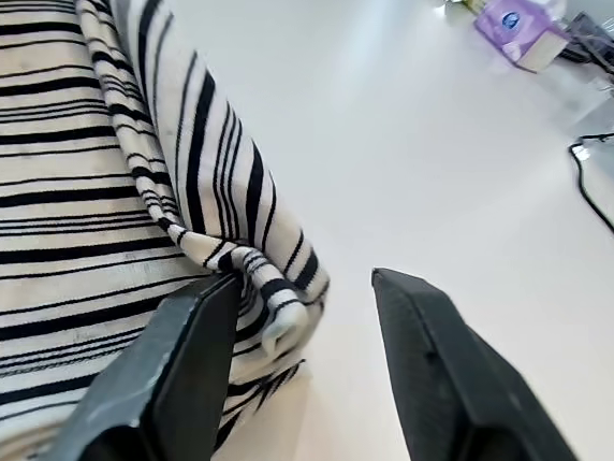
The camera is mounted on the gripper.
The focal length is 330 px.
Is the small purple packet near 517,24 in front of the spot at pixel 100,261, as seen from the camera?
No
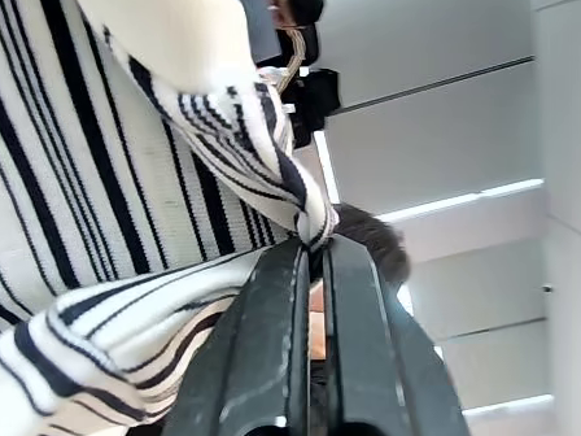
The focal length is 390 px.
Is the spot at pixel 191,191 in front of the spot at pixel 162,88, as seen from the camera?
No
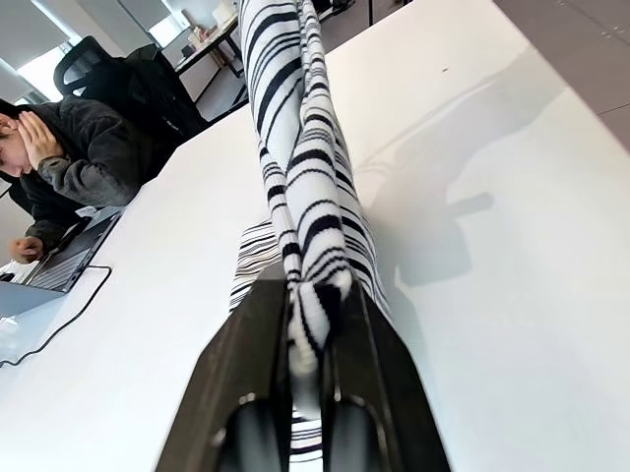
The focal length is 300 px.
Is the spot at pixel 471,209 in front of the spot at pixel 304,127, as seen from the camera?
No
